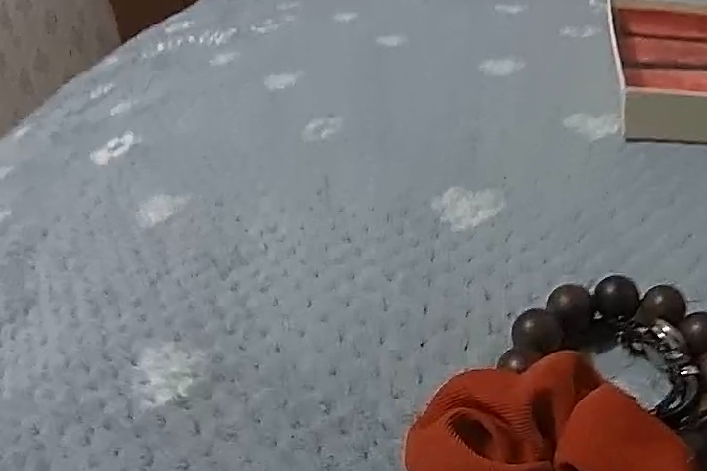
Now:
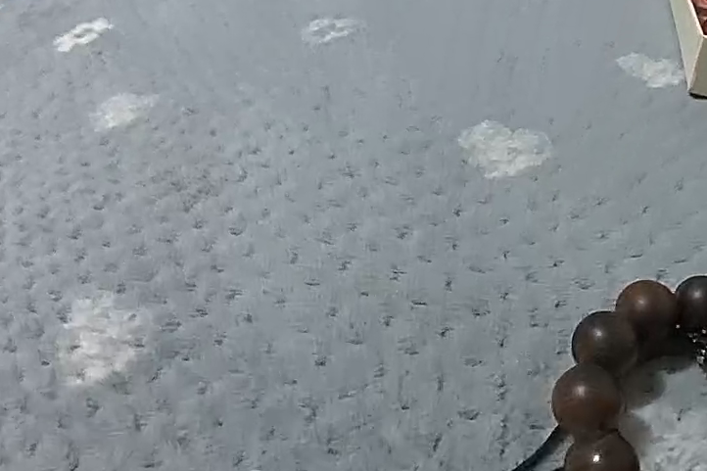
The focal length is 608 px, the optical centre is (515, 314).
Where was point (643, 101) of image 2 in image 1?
[584, 151]
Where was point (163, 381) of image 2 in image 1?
[215, 398]
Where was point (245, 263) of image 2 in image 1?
[272, 311]
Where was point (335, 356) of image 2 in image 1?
[343, 368]
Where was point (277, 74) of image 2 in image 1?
[285, 169]
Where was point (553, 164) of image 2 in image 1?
[507, 212]
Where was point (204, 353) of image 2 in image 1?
[245, 375]
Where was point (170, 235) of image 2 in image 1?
[213, 297]
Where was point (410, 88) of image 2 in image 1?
[392, 168]
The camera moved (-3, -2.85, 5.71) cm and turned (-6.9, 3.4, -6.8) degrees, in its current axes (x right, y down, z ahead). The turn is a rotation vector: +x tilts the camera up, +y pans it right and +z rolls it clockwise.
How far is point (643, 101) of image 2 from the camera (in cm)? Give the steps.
Match in image 1: (584, 151)
Lens distortion: too large to triangulate
Estimated depth ~ 29.0 cm
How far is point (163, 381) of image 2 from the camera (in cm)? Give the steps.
Match in image 1: (215, 398)
Lens distortion: too large to triangulate
Estimated depth ~ 16.2 cm
